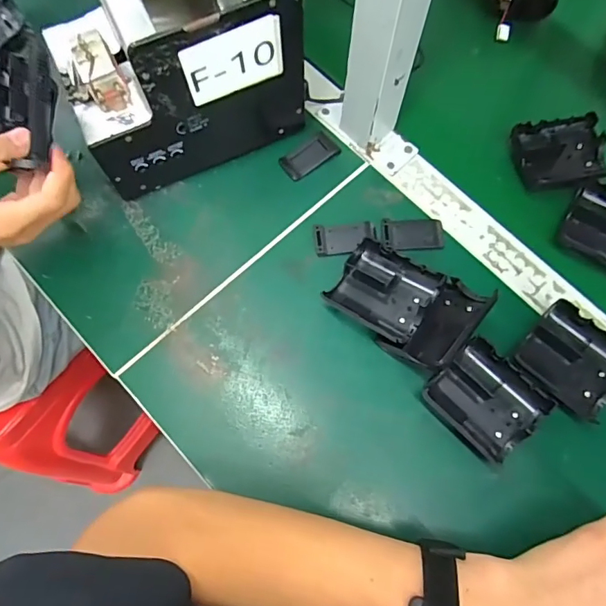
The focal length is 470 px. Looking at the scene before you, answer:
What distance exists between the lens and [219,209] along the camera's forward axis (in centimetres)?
44.0

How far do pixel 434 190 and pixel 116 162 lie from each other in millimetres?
279

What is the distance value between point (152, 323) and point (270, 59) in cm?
22.8

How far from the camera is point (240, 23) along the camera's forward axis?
0.333m

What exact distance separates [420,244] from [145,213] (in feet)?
0.815

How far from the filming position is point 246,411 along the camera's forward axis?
0.379 metres

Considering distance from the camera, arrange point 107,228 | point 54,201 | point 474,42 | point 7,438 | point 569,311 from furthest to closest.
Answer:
1. point 7,438
2. point 474,42
3. point 107,228
4. point 569,311
5. point 54,201

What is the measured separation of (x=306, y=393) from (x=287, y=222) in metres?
0.156

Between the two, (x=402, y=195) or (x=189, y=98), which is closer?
(x=189, y=98)

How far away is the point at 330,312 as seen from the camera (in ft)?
1.326

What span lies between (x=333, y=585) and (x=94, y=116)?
37.6 centimetres

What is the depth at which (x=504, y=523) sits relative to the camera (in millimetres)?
354

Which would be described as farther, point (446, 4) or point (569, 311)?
point (446, 4)

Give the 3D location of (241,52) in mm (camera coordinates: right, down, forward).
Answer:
(-44, -179, 352)

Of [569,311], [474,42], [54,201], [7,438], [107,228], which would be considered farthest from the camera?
[7,438]

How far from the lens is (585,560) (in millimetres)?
281

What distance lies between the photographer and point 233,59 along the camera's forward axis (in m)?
0.354

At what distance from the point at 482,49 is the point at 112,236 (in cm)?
41.3

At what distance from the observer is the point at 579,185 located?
0.431 metres

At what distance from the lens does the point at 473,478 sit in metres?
0.363

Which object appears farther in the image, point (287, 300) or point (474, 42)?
point (474, 42)

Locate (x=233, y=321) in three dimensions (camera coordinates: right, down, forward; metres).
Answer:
(-0.060, 0.017, 0.405)

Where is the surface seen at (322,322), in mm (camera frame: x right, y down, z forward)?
(16, 17, 402)
